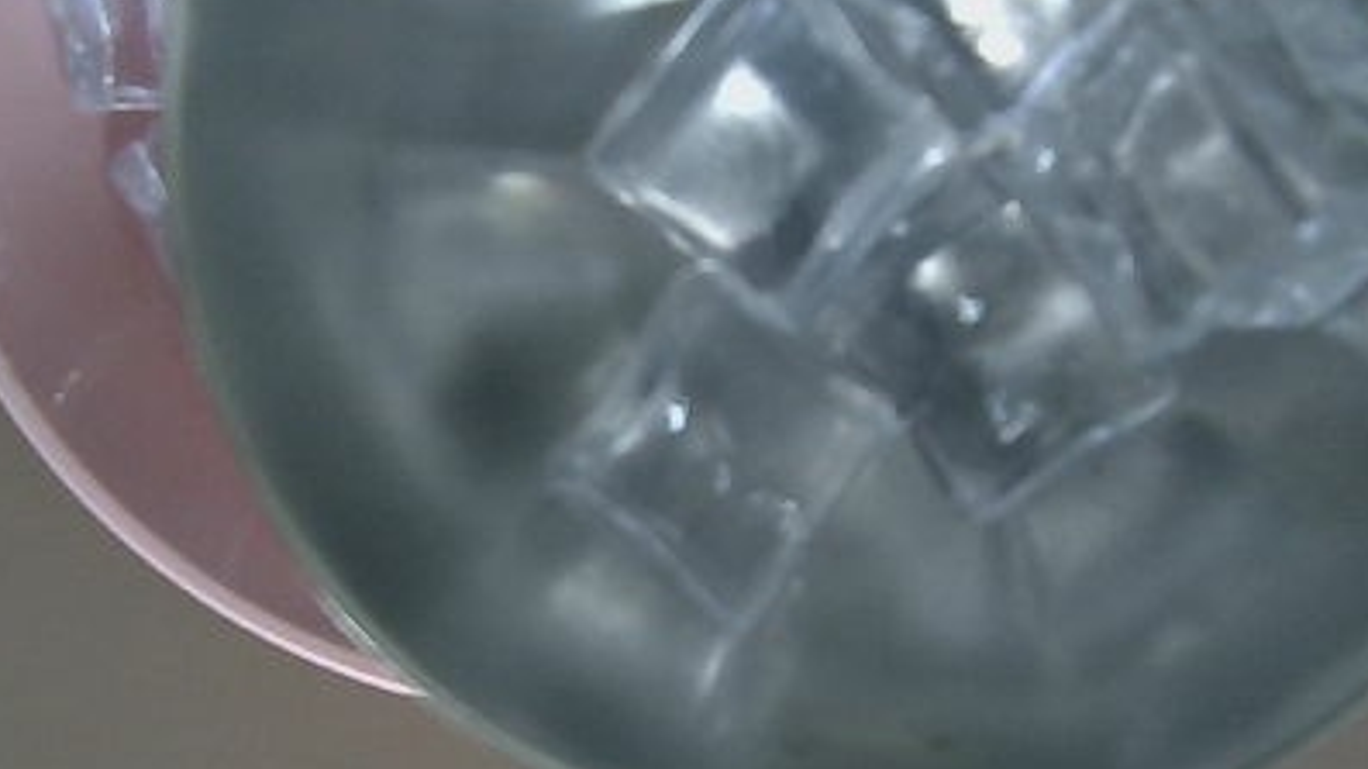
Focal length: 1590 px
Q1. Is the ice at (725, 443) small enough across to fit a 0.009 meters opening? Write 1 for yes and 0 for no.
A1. 0

